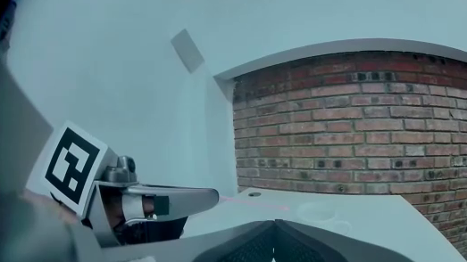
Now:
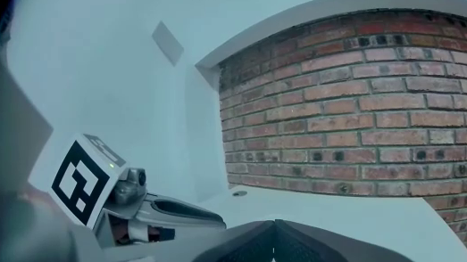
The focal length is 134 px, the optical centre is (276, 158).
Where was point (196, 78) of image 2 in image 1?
[213, 88]
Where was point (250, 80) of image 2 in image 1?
[265, 97]
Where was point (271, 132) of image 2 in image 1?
[283, 143]
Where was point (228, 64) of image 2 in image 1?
[243, 79]
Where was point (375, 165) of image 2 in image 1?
[364, 171]
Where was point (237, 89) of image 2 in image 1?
[251, 103]
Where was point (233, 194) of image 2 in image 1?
[249, 195]
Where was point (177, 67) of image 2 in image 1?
[194, 75]
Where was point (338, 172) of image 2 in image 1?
[337, 176]
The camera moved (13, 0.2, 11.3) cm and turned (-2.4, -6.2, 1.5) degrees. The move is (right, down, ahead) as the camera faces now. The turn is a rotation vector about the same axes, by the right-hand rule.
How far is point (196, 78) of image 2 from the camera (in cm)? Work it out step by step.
In image 1: (213, 88)
Lens distortion: too large to triangulate
Depth by eye ≈ 58.7 cm
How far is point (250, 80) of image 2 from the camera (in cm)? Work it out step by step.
In image 1: (265, 97)
Lens distortion: too large to triangulate
Depth by eye ≈ 58.8 cm
